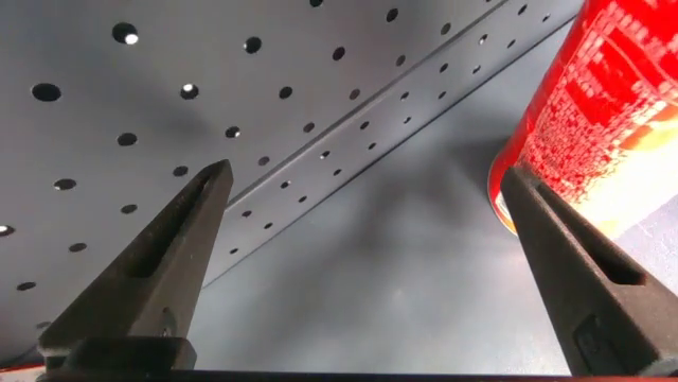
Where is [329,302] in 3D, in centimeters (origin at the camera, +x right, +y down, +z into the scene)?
(-0.4, 5.7, 18.2)

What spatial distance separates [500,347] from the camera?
6.37 inches

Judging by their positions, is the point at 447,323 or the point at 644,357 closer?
the point at 644,357

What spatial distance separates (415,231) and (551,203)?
89mm

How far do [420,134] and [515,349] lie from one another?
121 millimetres

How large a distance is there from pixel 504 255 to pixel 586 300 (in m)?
0.097

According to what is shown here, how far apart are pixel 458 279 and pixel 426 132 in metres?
0.085

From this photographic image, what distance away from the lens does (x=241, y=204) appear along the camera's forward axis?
16.0 centimetres

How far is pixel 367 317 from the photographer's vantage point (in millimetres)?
177

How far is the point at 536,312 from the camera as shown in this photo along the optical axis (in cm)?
16.4

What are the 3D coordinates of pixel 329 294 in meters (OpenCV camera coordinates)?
(-0.004, 0.053, 0.184)

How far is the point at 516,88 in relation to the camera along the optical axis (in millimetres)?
201

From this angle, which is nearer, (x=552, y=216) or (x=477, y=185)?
(x=552, y=216)

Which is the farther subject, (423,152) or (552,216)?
(423,152)

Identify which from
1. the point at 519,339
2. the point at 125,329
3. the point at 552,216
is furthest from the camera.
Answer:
the point at 519,339

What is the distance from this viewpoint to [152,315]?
0.241 ft

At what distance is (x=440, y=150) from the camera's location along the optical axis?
199 mm

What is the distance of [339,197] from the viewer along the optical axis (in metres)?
0.201

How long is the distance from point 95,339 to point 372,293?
0.443 ft

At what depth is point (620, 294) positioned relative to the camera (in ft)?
0.247

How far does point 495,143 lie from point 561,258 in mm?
116

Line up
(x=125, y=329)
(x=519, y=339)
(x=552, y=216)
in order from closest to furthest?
(x=125, y=329)
(x=552, y=216)
(x=519, y=339)

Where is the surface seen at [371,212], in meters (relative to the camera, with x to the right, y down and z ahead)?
(0.018, 0.010, 0.195)
